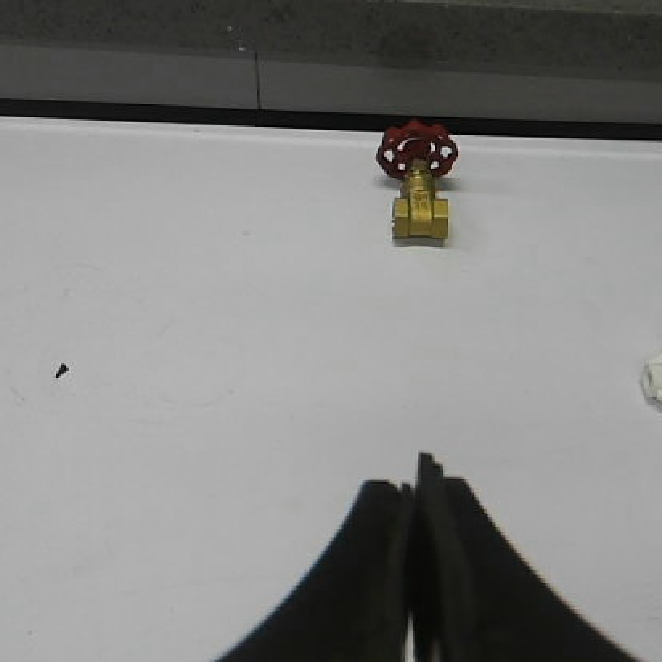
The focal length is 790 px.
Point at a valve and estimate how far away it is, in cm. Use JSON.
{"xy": [418, 153], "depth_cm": 50.7}
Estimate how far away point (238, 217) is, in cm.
49.7
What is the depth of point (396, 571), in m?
0.093
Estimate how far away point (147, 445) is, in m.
0.376
